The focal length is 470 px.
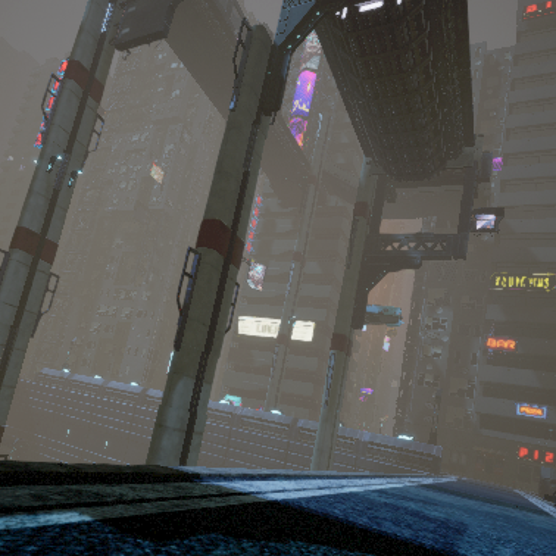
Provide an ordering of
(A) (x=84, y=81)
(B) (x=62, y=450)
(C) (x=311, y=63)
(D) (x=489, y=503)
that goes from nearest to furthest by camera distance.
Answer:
(D) (x=489, y=503) < (A) (x=84, y=81) < (B) (x=62, y=450) < (C) (x=311, y=63)

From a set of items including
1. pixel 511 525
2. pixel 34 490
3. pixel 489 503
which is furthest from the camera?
pixel 489 503

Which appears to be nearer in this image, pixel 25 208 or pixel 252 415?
pixel 25 208

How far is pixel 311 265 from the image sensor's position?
197 ft

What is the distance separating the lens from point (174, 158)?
75856 millimetres

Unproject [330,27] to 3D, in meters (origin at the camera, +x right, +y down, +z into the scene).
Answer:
(2.00, -10.32, 21.22)

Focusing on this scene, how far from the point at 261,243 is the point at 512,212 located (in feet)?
93.9

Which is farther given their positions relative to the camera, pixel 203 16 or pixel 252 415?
pixel 252 415

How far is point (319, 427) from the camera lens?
28.1 m

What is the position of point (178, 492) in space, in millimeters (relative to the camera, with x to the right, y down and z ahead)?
(-704, 1518, 3137)

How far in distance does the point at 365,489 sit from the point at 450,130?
23157 mm

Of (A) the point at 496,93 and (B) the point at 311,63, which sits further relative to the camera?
(B) the point at 311,63

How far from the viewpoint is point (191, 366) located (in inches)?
598

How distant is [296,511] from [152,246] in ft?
246

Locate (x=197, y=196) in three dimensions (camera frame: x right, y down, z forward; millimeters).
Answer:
(-13718, -13345, 79179)

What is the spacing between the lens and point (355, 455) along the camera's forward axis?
39.2m

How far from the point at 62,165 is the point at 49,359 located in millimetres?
59405

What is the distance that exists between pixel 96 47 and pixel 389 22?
48.3 feet

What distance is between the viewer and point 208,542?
2.06m

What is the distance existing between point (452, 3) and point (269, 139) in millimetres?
31353

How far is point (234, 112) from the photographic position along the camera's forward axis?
702 inches

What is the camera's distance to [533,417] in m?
43.8

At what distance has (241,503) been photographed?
10.7 feet
